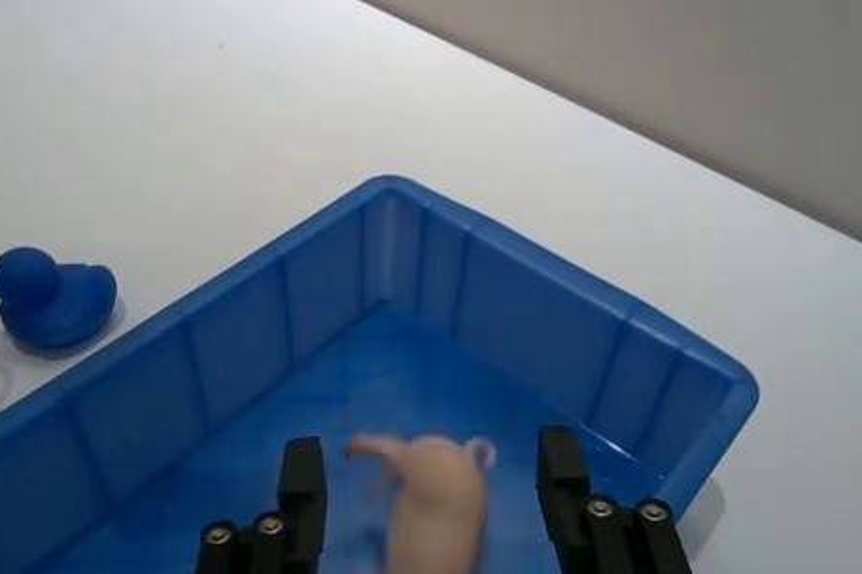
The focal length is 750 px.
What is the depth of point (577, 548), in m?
0.142
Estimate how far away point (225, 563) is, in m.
0.137
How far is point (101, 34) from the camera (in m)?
0.557
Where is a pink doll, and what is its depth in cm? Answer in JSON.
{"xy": [431, 550], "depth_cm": 25.0}
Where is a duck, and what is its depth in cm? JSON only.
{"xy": [50, 297], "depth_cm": 32.9}
